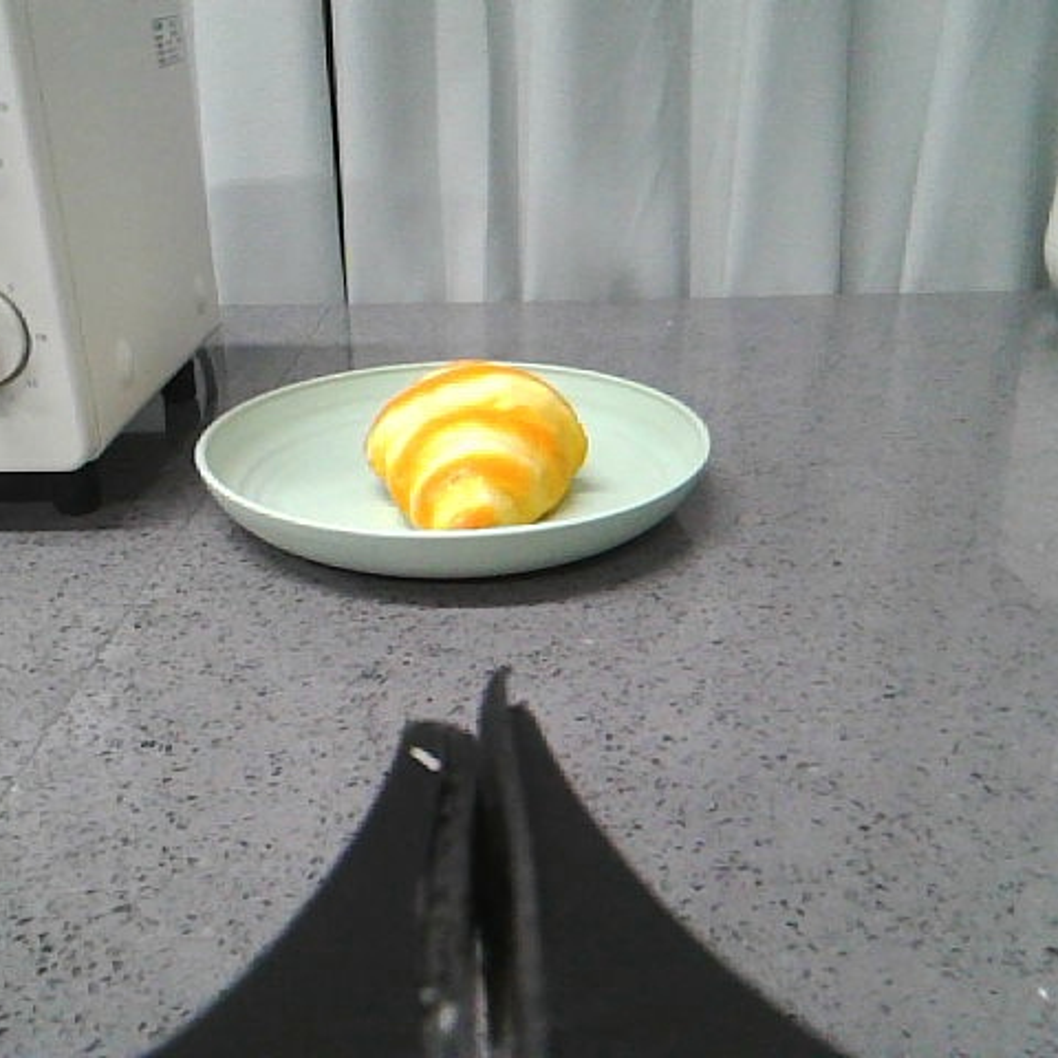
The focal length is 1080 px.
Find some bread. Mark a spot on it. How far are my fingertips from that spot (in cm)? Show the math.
Where the fingertips would meet: at (479, 801), depth ~ 11.7 cm
Bread: at (481, 446), depth ~ 37.7 cm
Ahead = object depth - fingertip depth = 37.7 - 11.7 = 26.0 cm
Right of the fingertips ~ 0.7 cm
Down from the fingertips ~ -5.2 cm
Straight-line distance = sqrt(ahead**2 + right**2 + down**2) = sqrt(26.0**2 + 0.7**2 + (-5.2)**2) = 26.5 cm
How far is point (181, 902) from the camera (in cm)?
23.4
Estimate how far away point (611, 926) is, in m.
0.075
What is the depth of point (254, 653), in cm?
32.7
